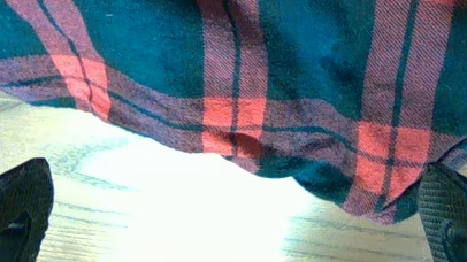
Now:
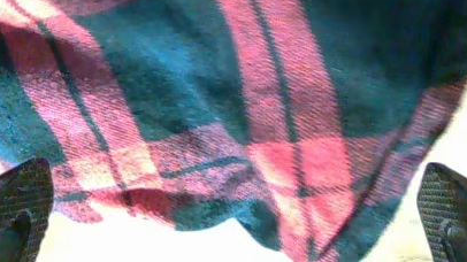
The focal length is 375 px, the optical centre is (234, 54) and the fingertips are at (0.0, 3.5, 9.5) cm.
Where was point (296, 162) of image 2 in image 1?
[391, 140]
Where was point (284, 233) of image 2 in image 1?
[356, 189]
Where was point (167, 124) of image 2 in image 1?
[287, 90]
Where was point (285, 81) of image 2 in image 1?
[402, 83]
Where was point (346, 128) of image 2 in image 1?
[437, 125]
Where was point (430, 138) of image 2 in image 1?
out of view
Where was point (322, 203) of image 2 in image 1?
[402, 172]
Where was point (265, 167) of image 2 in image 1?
[365, 138]
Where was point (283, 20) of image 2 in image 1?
[426, 43]
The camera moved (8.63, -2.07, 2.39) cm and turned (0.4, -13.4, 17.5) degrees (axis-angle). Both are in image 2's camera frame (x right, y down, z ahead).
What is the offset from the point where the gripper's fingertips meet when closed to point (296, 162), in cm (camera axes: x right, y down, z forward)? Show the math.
In image 1: (391, 140)
Lens distortion: small
Corrected for the turn = (391, 140) rotated by (-0.4, 13.4, -17.5) degrees = (530, 82)
Disparity in x = 530 - 296 = 234 px
Pixels from centre = 530 - 234 = 296 px
Depth = (focal length * move right - pixels from centre * move ahead) / disparity = (375 * 8.63 - 296 * 2.39) / 234 = (3236.25 - 707.44) / 234 = 2528.81 / 234 = 10.8 cm
Right of the camera = (x - centre x) * depth / focal length = (296 - 234) * 10.8 / 375 = 1.8 cm
Down from the camera = (y - centre y) * depth / focal length = (162 - 54) * 10.8 / 375 = 3.1 cm
From the fingertips = (right, down, depth) - fingertips = (1.8, 3.1, 10.8) - (0.0, 3.5, 9.5) = (1.8, -0.4, 1.3) cm
Would closing now pinch that exact spot? maybe
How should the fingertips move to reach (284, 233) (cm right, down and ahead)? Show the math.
In image 1: (356, 189)
Lens distortion: small
Corrected for the turn = (356, 189) rotated by (-0.4, 13.4, -17.5) degrees = (505, 146)
Disparity in x = 505 - 284 = 221 px
Pixels from centre = 505 - 234 = 271 px
Depth = (focal length * move right - pixels from centre * move ahead) / disparity = (375 * 8.63 - 271 * 2.39) / 221 = (3236.25 - 647.69) / 221 = 2588.56 / 221 = 11.7 cm
Right of the camera = (x - centre x) * depth / focal length = (284 - 234) * 11.7 / 375 = 1.6 cm
Down from the camera = (y - centre y) * depth / focal length = (233 - 54) * 11.7 / 375 = 5.6 cm
From the fingertips = (right, down, depth) - fingertips = (1.6, 5.6, 11.7) - (0.0, 3.5, 9.5) = (1.6, 2.1, 2.2) cm
Would closing now pinch that exact spot? no
